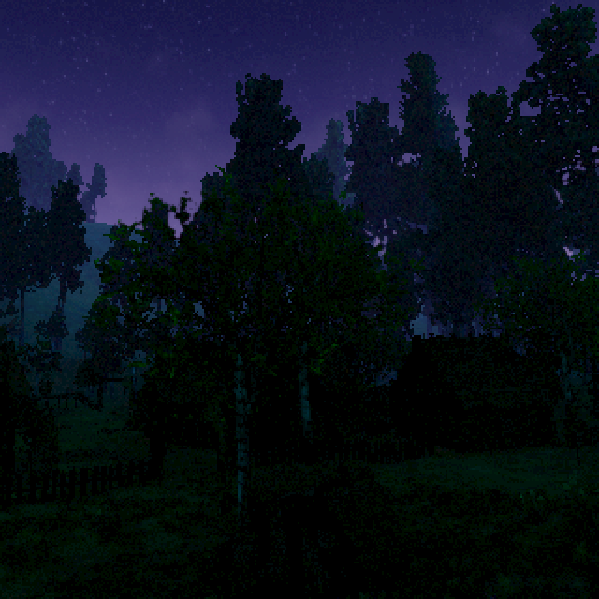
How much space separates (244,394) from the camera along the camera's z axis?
17.5 meters

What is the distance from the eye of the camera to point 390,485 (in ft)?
107

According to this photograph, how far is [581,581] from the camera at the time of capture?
11246 millimetres

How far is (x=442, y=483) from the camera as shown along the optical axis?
37467 millimetres

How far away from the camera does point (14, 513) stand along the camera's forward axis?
25434mm

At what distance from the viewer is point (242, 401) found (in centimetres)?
1747

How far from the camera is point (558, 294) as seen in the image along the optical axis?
4944 cm
